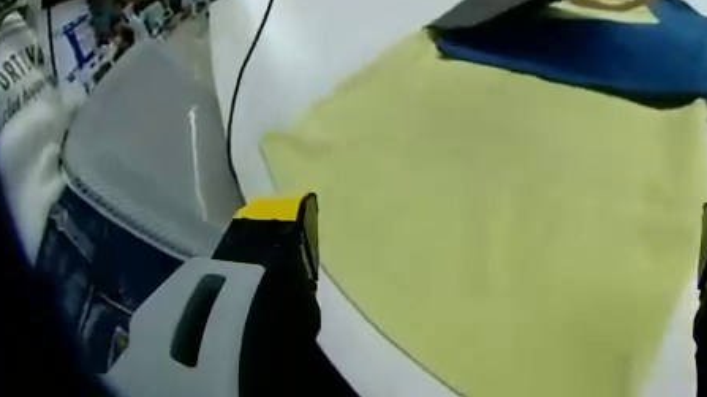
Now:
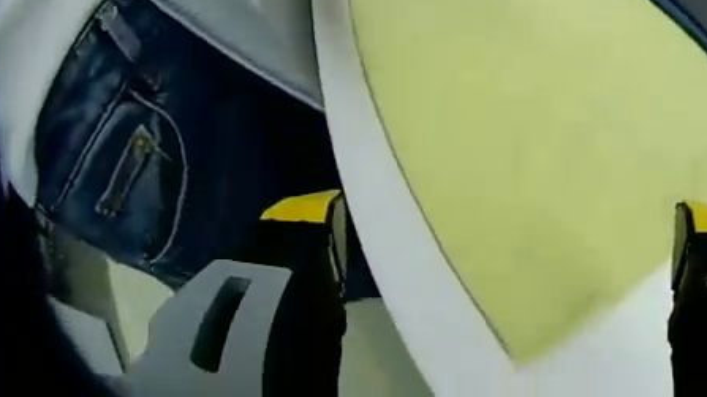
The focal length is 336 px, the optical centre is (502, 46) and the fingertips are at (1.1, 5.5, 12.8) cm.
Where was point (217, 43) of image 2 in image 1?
[171, 251]
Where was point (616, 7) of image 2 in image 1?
[521, 97]
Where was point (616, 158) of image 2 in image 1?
[570, 230]
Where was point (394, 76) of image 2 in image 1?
[339, 243]
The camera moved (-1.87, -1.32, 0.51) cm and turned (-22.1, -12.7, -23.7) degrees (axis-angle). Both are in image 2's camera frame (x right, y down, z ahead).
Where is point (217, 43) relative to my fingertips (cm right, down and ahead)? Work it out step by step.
In image 1: (171, 251)
Lens distortion: too large to triangulate
Depth by eye ≈ 15.0 cm
Right of the camera ≈ -17.3 cm
Down from the camera ≈ -0.2 cm
From the fingertips = (right, down, depth) - fingertips = (-17.3, -0.2, 15.0) - (1.1, 5.5, 12.8) = (-18.4, -5.7, 2.2) cm
Would closing now pinch that exact spot? no
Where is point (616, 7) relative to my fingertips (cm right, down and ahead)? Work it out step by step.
In image 1: (521, 97)
Lens distortion: too large to triangulate
Depth by eye ≈ 26.6 cm
Right of the camera ≈ 9.4 cm
Down from the camera ≈ -3.3 cm
From the fingertips = (right, down, depth) - fingertips = (9.4, -3.3, 26.6) - (1.1, 5.5, 12.8) = (8.3, -8.8, 13.8) cm
Would closing now pinch that exact spot? no
